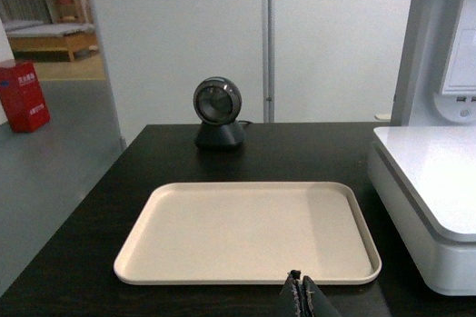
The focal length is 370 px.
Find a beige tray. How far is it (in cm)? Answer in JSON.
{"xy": [226, 232], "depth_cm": 48.6}
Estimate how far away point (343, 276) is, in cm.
40.5
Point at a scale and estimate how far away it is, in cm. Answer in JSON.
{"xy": [467, 24], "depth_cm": 52.9}
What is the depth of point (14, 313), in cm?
37.3
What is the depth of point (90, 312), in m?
0.37
